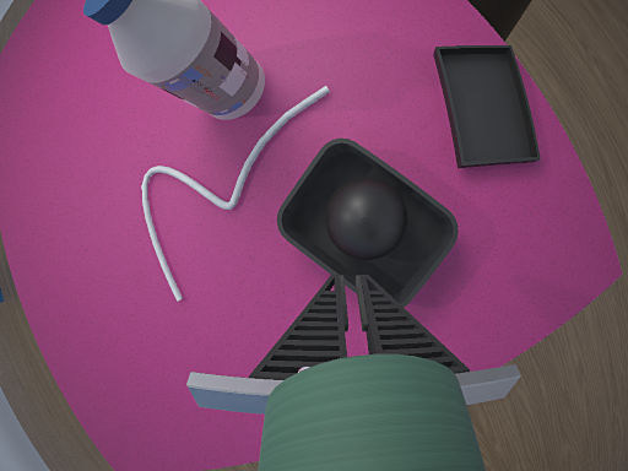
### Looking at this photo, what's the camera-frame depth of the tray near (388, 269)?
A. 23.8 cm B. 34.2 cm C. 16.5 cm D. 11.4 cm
A. 23.8 cm

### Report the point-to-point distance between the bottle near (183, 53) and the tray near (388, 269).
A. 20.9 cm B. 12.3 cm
A. 20.9 cm

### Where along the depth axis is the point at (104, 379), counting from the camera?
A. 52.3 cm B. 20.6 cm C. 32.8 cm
C. 32.8 cm

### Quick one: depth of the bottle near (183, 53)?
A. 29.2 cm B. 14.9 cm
B. 14.9 cm

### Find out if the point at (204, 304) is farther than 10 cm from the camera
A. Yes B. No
A. Yes

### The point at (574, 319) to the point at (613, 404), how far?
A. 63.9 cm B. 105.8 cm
A. 63.9 cm

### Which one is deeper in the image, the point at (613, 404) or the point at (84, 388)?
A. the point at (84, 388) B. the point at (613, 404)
B. the point at (613, 404)

